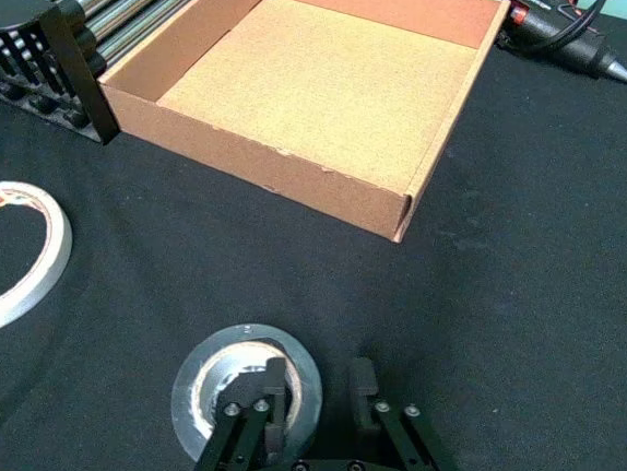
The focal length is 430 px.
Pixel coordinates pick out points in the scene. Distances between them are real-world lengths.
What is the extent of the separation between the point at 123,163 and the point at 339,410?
19.8cm

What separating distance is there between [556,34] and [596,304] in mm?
197

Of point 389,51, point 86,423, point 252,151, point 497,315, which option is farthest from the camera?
point 389,51

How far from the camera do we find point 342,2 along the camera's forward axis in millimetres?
356

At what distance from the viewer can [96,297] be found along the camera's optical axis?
0.714ft

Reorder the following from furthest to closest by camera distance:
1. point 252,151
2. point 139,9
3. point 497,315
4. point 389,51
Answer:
point 389,51 → point 139,9 → point 252,151 → point 497,315

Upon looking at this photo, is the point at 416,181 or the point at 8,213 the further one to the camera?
the point at 8,213

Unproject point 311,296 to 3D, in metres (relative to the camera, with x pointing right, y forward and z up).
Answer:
(-0.001, 0.218, -0.031)

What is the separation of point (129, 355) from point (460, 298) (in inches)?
6.45

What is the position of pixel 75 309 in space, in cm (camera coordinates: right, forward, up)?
(-12.1, 21.4, -3.8)

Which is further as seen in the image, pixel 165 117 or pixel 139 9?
pixel 139 9

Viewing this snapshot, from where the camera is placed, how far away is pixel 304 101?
0.985ft

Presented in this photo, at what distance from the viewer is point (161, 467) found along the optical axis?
6.84 inches

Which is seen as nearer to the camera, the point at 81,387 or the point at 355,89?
the point at 81,387

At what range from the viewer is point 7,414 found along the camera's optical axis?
0.19 m

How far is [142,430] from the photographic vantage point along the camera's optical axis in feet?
0.60

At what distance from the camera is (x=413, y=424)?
0.490ft

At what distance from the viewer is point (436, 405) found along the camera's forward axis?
187mm

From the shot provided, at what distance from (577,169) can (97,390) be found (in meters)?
0.29

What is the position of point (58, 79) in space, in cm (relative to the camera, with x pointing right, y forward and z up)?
(-16.0, 26.6, 9.8)

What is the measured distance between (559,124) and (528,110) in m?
0.02

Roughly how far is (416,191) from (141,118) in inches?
6.82

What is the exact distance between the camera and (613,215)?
24.5cm
